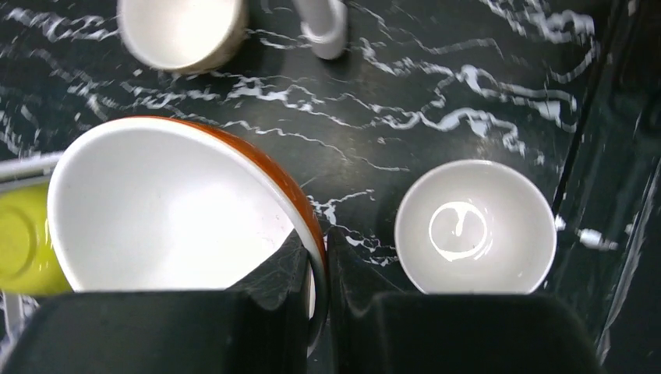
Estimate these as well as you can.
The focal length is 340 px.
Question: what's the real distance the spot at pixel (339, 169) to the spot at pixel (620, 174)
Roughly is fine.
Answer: 0.25 meters

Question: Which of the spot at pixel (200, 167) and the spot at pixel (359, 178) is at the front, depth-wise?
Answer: the spot at pixel (200, 167)

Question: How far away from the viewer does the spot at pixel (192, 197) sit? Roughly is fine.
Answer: 0.16 meters

